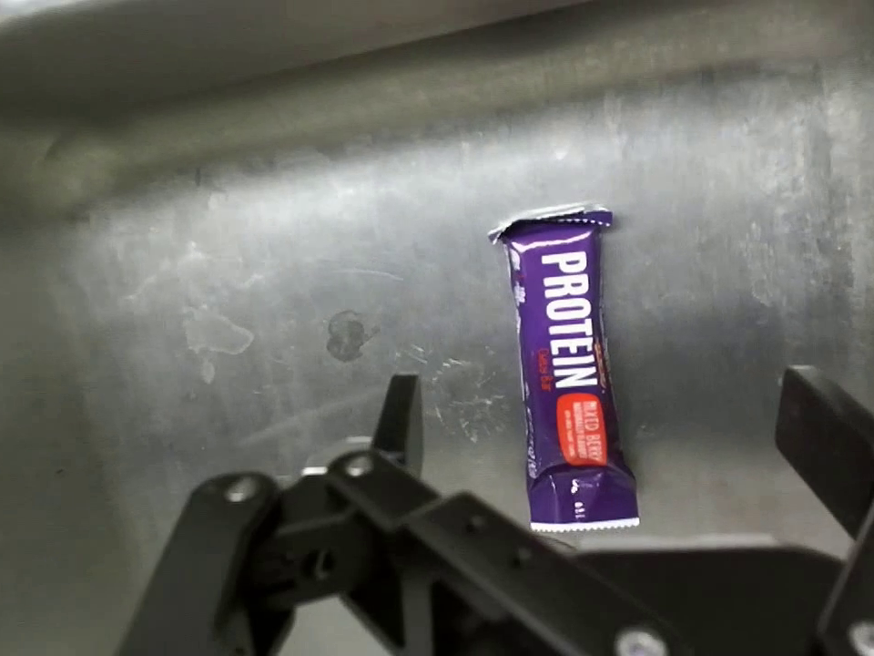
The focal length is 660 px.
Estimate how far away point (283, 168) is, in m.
0.29
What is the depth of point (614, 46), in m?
0.26
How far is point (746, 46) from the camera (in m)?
0.25
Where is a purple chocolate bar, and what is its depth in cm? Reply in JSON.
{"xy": [580, 481], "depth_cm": 28.7}
